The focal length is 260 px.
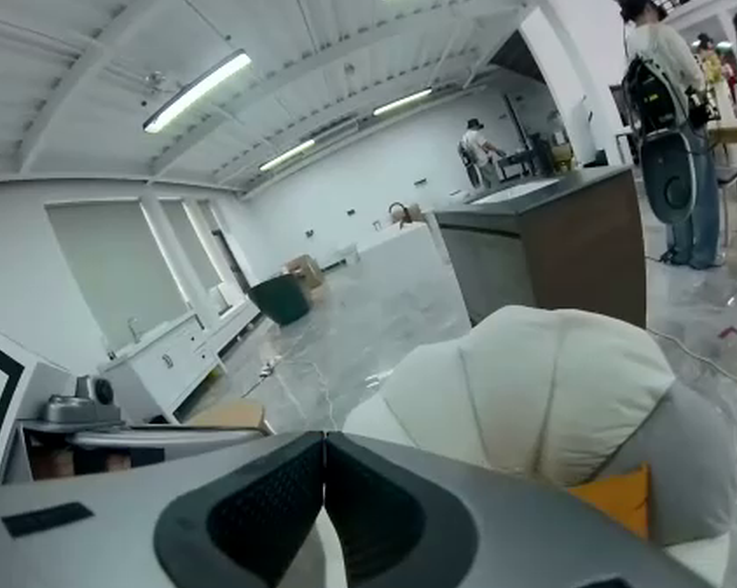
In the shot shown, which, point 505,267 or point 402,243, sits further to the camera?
point 402,243

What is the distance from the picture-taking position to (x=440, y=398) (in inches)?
25.54

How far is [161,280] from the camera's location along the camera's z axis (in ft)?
9.26

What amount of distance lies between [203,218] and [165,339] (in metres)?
2.92

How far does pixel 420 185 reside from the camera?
499.5cm

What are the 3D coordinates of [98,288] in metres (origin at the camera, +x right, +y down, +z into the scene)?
(-2.687, -0.082, 1.837)

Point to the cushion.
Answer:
(620,498)

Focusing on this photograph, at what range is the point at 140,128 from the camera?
6.482 ft

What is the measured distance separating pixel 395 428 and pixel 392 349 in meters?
1.15

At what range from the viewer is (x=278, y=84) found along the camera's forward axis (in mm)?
2552

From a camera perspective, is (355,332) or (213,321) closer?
(355,332)

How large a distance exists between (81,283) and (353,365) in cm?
269.9

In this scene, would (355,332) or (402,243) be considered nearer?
(355,332)

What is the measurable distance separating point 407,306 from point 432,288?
13.06 inches

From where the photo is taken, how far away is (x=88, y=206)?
1903 millimetres

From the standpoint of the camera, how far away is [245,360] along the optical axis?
9.230 ft

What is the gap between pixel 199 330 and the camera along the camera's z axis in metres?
2.44

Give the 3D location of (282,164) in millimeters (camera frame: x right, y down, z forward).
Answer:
(-1620, -2546, 4668)
